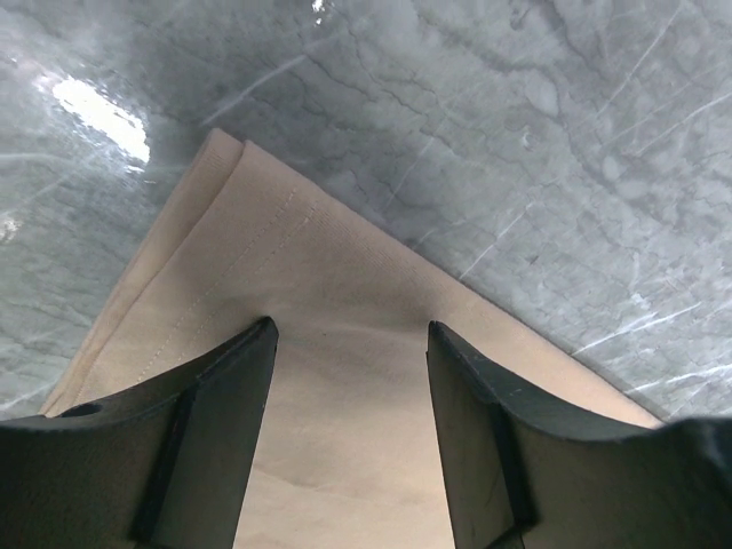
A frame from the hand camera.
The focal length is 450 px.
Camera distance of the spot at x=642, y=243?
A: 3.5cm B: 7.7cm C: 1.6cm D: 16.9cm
D: 16.9cm
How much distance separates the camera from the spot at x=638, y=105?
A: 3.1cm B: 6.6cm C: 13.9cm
C: 13.9cm
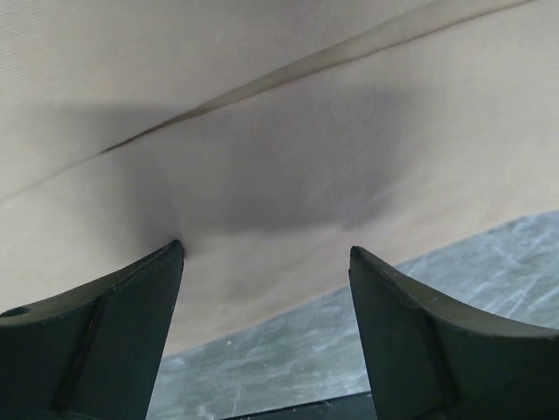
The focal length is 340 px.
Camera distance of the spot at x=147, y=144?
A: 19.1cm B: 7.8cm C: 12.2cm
C: 12.2cm
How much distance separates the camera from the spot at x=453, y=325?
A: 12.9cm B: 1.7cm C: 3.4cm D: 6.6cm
D: 6.6cm
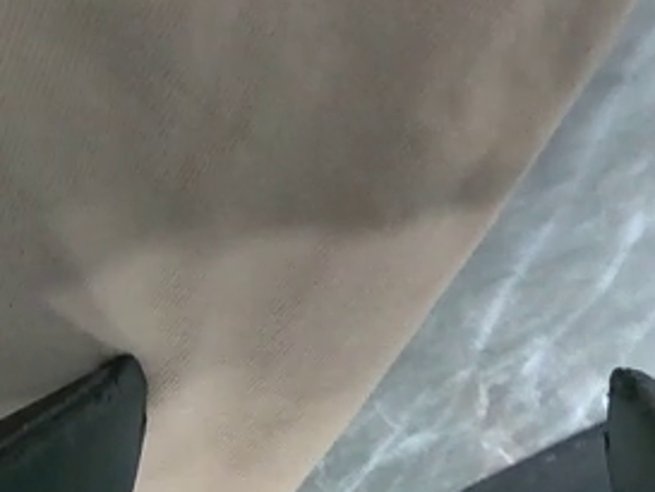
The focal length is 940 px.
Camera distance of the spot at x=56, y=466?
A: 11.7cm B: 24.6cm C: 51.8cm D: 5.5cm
A: 11.7cm
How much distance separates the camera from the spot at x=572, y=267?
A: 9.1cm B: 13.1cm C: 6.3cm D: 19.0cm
D: 19.0cm
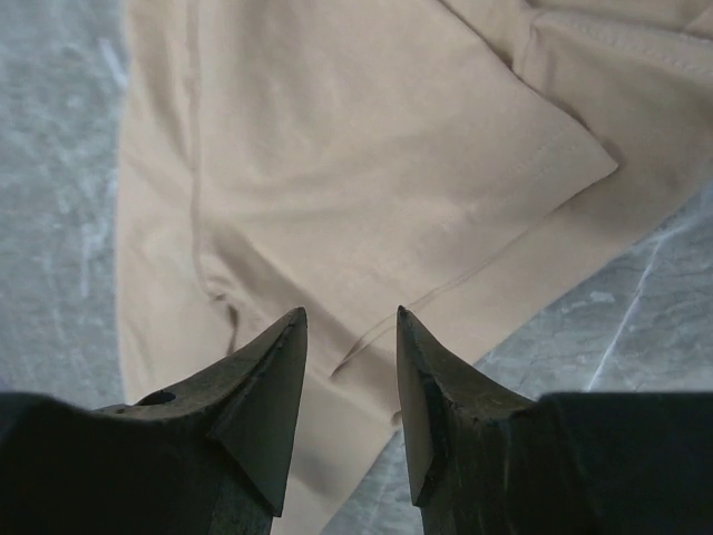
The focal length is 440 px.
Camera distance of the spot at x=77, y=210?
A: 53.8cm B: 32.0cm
B: 32.0cm
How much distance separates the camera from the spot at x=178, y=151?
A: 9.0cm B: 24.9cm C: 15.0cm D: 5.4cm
B: 24.9cm
